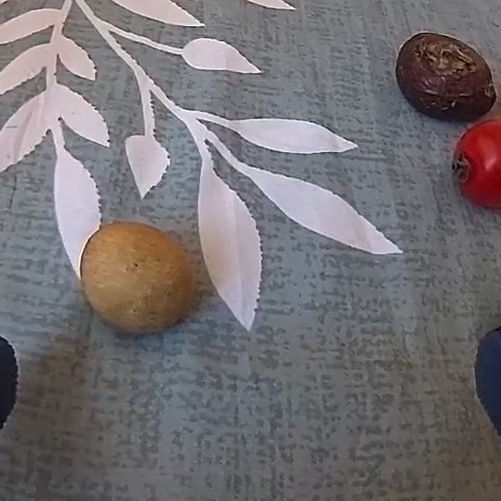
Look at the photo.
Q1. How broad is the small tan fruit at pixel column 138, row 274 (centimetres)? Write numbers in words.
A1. three centimetres

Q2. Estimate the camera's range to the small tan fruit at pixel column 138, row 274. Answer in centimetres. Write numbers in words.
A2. twelve centimetres

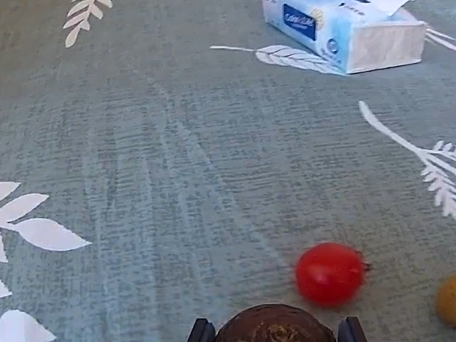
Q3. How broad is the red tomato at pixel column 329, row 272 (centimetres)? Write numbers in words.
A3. three centimetres

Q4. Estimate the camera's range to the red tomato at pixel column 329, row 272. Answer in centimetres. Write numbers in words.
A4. sixteen centimetres

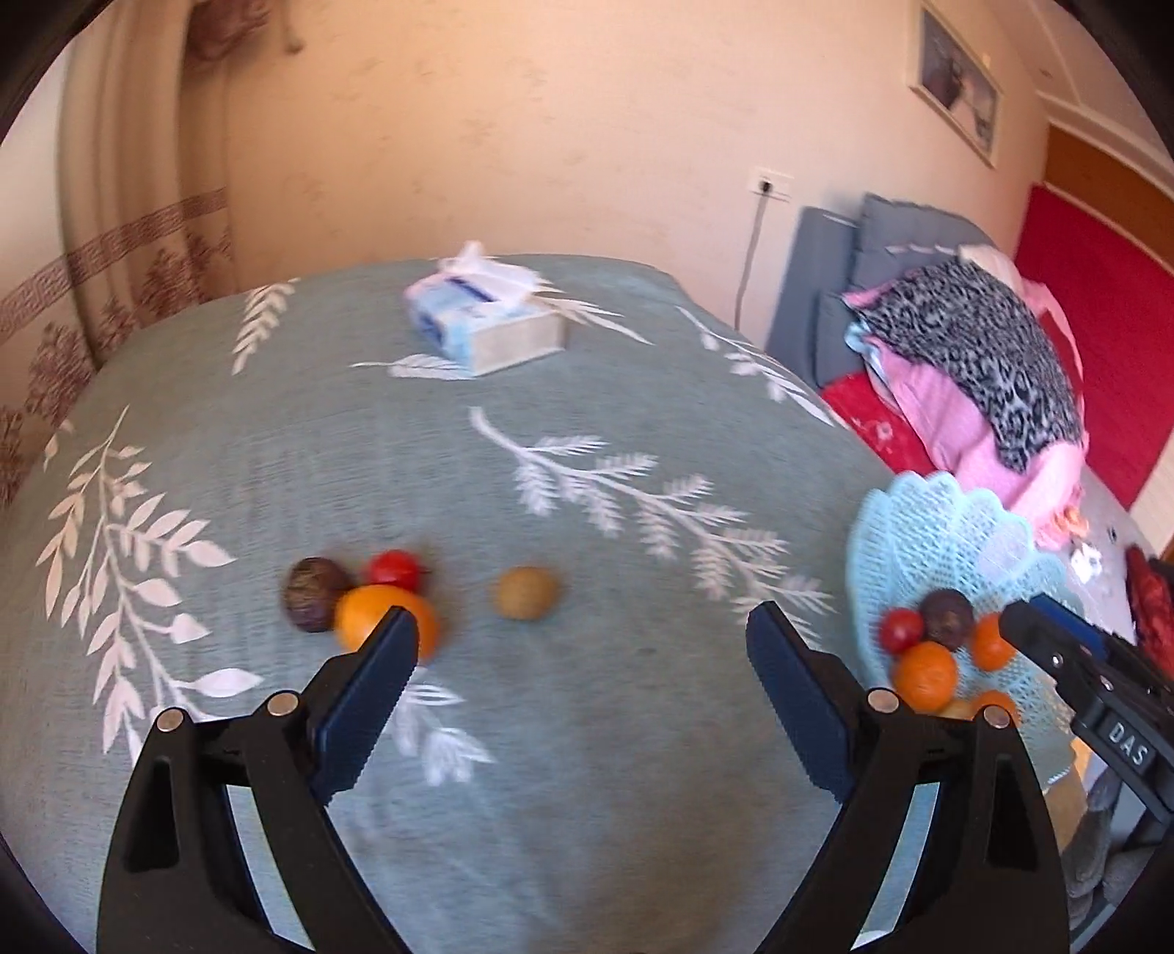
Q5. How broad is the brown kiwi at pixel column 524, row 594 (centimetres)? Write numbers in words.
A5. three centimetres

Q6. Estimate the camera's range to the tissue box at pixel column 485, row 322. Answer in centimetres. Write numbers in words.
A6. thirty-three centimetres

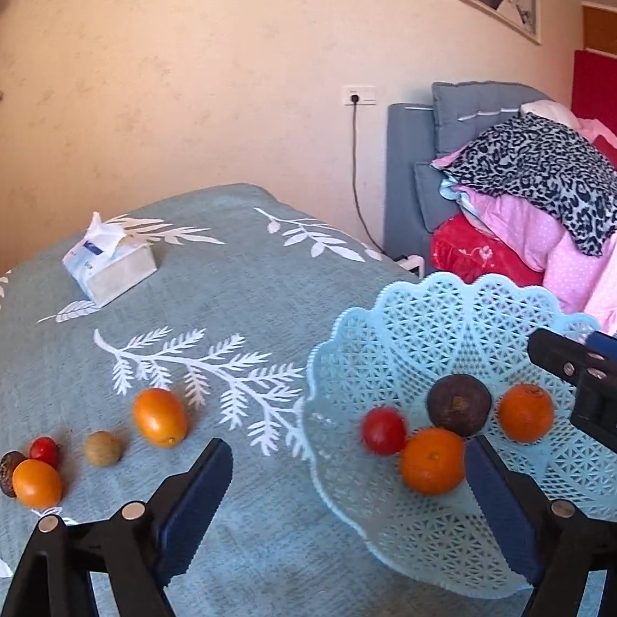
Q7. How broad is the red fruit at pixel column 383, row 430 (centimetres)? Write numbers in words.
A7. three centimetres

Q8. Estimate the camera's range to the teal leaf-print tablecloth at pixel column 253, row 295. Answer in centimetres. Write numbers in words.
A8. thirty-two centimetres

